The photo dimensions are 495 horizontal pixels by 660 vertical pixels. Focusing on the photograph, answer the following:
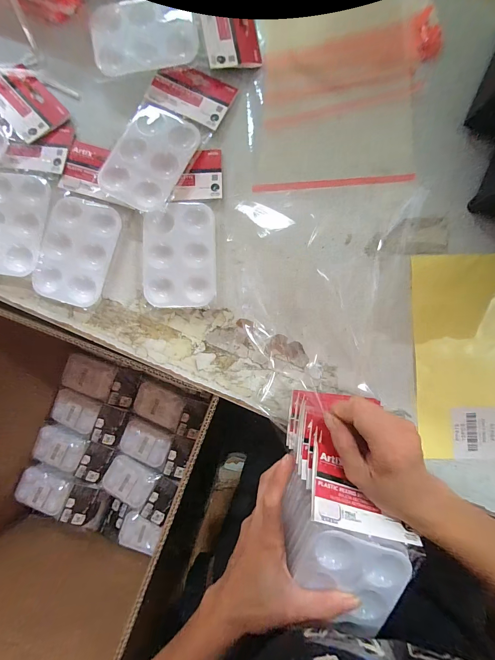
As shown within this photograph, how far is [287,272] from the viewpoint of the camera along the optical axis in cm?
35.0

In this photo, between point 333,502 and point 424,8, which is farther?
point 424,8

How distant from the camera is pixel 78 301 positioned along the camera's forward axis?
340mm

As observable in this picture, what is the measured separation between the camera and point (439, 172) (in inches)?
13.65

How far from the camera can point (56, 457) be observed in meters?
0.728

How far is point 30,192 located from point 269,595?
0.488 metres

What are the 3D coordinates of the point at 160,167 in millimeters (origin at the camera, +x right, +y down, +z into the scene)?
(-102, -189, 338)

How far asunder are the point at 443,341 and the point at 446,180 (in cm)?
19.2

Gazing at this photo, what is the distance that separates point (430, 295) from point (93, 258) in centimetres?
40.2

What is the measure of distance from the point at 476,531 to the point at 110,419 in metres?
0.741

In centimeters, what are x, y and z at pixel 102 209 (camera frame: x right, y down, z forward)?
(-17.1, -14.3, 34.3)

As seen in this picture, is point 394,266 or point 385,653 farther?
point 394,266

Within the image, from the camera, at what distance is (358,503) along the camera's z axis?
0.841ft

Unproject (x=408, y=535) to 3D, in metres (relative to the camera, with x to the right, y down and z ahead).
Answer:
(0.139, 0.178, 0.250)

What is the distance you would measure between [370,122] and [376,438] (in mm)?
366

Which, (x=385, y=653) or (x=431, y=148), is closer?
(x=385, y=653)

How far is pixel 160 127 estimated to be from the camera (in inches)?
13.58

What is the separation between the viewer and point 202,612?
0.886 feet

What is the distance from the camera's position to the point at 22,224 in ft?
1.119

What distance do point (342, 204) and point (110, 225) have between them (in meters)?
0.281

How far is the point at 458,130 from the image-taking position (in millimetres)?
343
